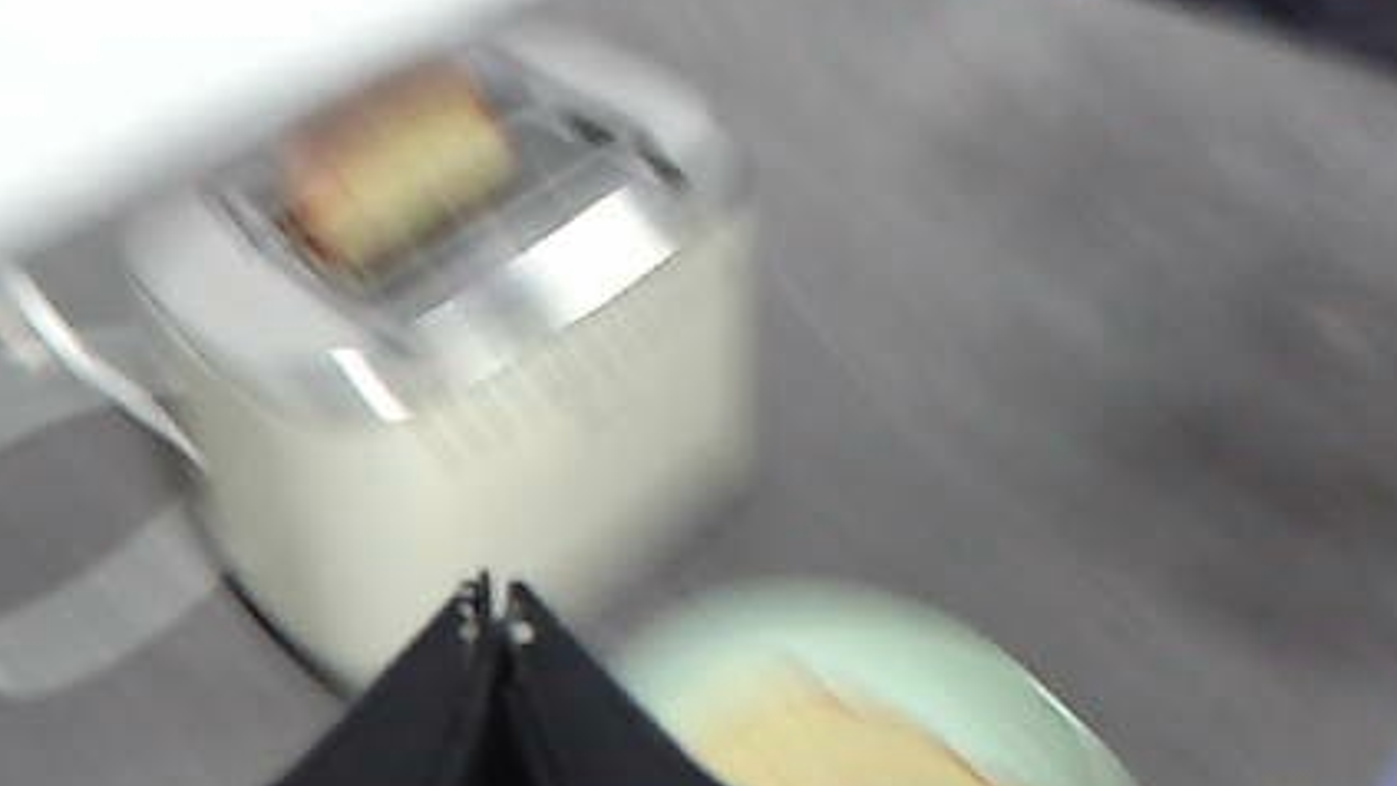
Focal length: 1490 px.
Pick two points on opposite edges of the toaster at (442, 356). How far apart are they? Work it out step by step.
True size ≈ 25.3 cm
Edges: (188, 438), (751, 258)
Apparent size = √((751 − 188)² + (438 − 258)²) = 591 px
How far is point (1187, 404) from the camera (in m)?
0.751
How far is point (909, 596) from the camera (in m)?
0.671
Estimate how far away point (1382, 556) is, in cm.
66.4
